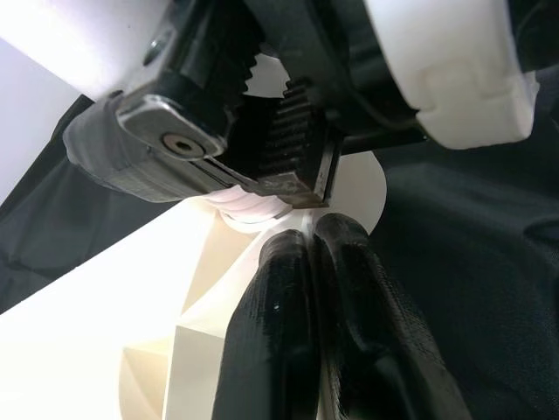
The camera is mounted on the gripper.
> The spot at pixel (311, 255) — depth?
8.6 centimetres
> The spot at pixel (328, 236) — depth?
8.1 centimetres
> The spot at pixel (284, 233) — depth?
9.3 centimetres
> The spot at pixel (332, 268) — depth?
7.0 centimetres
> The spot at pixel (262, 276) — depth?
7.1 centimetres
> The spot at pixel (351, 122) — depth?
7.0 centimetres
